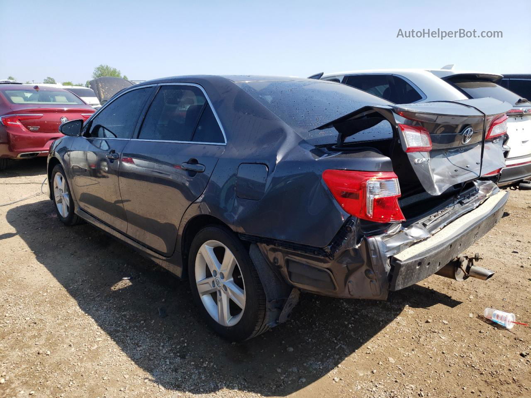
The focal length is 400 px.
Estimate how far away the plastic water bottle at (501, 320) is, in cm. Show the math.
Edges: (484, 309), (515, 324)
Actual size ≈ 23.9 cm
Size in pixels = sqrt((515 - 484)^2 + (324 - 309)^2) = 34 px
Distance = focal length * actual size / size in pixels = 400 * 23.9 / 34 = 281.2 cm
